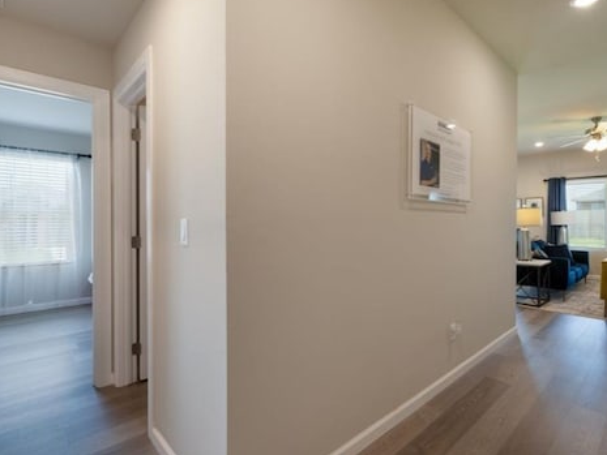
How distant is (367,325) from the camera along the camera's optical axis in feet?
6.05

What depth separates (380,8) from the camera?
1873mm

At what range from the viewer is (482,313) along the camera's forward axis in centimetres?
282

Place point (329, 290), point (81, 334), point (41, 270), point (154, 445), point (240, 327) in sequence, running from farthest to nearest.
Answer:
1. point (41, 270)
2. point (81, 334)
3. point (154, 445)
4. point (329, 290)
5. point (240, 327)

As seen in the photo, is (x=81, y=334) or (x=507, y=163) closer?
(x=507, y=163)

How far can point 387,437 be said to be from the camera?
190 centimetres

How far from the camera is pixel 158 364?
6.31 ft

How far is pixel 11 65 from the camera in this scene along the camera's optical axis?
2339 millimetres

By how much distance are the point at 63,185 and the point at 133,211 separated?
3.26m

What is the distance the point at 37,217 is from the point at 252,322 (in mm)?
4976

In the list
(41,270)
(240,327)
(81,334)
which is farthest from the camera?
(41,270)

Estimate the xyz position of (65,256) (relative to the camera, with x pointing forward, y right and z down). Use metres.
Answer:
(5.25, -3.35, 0.41)

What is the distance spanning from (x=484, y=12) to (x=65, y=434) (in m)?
3.84

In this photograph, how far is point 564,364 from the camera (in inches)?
106

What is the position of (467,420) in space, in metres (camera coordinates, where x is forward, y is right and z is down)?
(2.02, 1.00, 1.16)

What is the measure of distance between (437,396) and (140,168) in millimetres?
2700

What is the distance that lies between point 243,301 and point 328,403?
2.35ft

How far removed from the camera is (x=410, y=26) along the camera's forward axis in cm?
207

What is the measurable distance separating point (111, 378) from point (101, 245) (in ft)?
3.27

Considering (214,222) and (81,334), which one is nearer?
(214,222)

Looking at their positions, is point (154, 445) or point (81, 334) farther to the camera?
point (81, 334)

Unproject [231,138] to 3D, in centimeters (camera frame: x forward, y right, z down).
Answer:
(132, -26, -33)

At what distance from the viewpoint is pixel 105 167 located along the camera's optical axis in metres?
2.65
